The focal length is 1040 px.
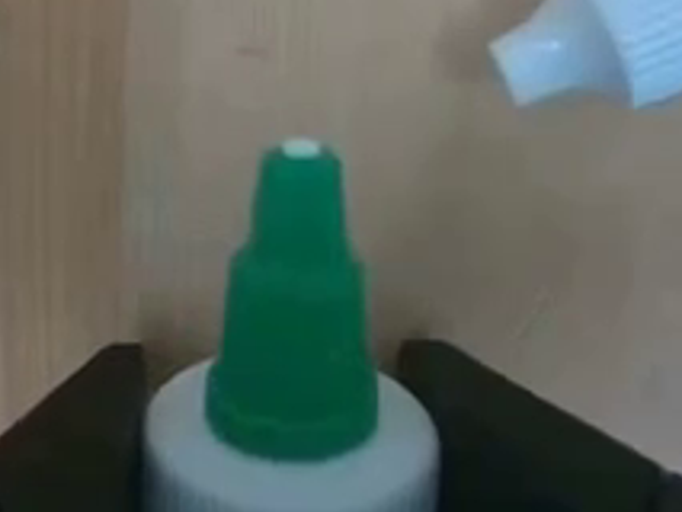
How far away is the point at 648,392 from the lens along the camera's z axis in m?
0.115

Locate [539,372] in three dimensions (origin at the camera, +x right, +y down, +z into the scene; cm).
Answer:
(2.0, 1.2, 11.3)

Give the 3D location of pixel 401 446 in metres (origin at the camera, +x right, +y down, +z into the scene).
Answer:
(0.005, 0.016, 0.090)

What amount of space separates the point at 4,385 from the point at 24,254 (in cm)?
1.6

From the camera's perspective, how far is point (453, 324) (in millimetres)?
110

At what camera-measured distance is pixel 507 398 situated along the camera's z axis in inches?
3.71

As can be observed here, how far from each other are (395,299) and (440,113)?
0.065 ft

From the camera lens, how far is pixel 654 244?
10.8cm

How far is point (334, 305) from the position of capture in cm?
8.5

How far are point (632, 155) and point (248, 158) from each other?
0.036 m

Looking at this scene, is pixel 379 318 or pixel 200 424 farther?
pixel 379 318

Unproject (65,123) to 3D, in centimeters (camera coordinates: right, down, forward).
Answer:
(-2.7, -1.3, 9.9)

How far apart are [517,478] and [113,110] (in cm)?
5.0

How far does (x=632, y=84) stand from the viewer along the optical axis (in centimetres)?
8.7

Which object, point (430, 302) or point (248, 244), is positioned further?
point (430, 302)

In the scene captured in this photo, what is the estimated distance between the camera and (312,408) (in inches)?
3.38

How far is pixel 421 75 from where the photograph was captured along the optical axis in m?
0.099

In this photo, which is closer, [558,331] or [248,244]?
[248,244]

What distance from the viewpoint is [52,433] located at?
0.081 m

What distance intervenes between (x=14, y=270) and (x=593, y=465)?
0.059 m
